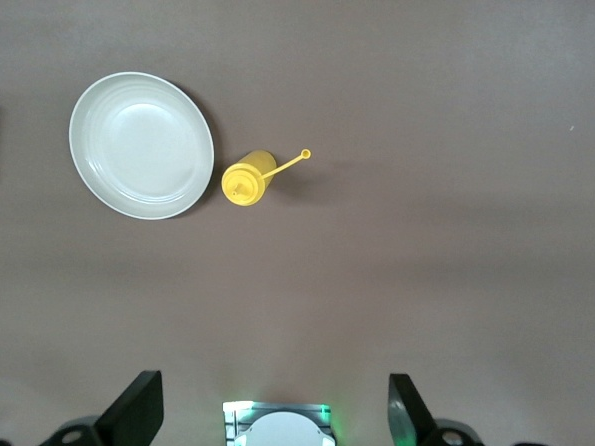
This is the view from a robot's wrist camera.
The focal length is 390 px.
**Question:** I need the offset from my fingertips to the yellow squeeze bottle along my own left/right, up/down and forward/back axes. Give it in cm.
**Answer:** That's 4.7 centimeters left, 9.6 centimeters up and 25.7 centimeters forward.

